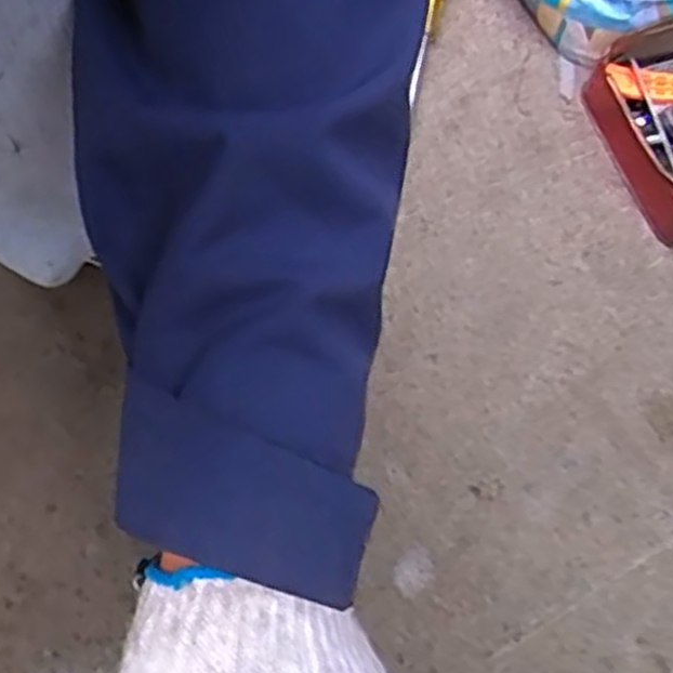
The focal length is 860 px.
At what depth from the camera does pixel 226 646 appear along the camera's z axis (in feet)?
0.764

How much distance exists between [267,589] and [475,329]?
375 mm

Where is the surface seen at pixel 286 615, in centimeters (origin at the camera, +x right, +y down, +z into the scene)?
(-1.4, 7.8, 24.1)

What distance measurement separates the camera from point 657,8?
25.43 inches

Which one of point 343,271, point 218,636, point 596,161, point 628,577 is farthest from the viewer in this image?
point 596,161

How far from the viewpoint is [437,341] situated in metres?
0.585

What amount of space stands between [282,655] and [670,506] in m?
0.390

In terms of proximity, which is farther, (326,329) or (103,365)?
(103,365)

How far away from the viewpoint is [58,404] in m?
0.554

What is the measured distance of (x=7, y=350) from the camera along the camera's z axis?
22.09 inches

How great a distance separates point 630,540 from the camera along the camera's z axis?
547 millimetres

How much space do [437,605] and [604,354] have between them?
20.5 centimetres

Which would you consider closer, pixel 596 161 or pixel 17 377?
pixel 17 377

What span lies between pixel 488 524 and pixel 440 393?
89 mm

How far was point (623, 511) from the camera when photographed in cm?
55.2

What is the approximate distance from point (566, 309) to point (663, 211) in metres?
0.105

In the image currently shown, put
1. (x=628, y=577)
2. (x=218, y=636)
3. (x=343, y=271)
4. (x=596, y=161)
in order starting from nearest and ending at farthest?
(x=218, y=636) < (x=343, y=271) < (x=628, y=577) < (x=596, y=161)

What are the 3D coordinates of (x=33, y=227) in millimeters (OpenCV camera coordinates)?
(-160, -57, 440)

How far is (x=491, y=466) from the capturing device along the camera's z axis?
1.836 feet

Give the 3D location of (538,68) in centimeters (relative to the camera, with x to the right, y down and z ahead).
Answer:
(15.9, -21.3, 68.6)

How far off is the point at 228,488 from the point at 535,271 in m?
0.428

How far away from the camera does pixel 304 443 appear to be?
0.246 metres

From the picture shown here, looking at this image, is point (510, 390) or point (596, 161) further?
point (596, 161)
